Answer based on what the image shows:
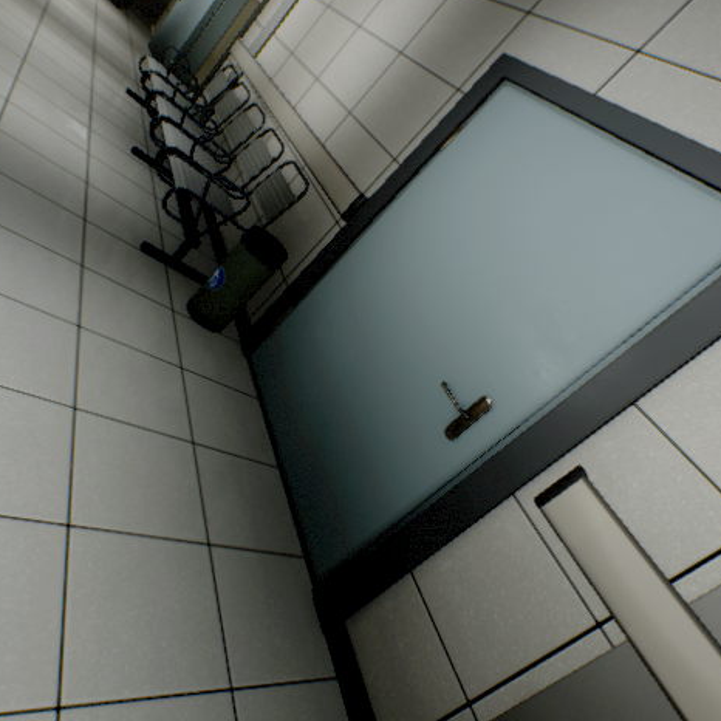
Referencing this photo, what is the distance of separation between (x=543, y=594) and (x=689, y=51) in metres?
2.07

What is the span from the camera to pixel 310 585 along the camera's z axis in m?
2.08

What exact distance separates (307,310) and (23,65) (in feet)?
10.1

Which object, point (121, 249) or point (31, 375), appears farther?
point (121, 249)

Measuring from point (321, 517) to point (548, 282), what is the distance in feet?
4.52

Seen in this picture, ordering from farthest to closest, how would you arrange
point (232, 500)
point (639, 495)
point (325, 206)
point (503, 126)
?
point (325, 206)
point (503, 126)
point (232, 500)
point (639, 495)

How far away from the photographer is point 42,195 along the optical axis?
2.73 metres

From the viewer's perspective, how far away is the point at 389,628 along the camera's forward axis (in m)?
1.79

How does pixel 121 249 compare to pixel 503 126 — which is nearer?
pixel 503 126

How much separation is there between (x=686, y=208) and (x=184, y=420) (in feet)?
7.01

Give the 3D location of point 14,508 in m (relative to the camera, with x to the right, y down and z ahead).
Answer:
(-0.99, 0.43, 1.44)

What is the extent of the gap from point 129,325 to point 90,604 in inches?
55.9

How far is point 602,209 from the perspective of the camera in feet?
6.11

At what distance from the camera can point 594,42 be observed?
2.23 metres

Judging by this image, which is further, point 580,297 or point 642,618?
point 580,297

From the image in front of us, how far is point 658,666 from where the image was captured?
3.99 feet

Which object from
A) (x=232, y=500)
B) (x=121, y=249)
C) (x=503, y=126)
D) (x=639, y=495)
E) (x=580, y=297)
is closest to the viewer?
(x=639, y=495)

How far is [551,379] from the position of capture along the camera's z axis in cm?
173

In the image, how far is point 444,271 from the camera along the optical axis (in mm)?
2273

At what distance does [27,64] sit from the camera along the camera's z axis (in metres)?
3.90

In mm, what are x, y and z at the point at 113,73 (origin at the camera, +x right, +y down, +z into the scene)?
(-2665, -3100, 5528)

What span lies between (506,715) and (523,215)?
181 cm

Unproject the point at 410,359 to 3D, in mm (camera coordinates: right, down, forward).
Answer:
(227, -1, 2203)
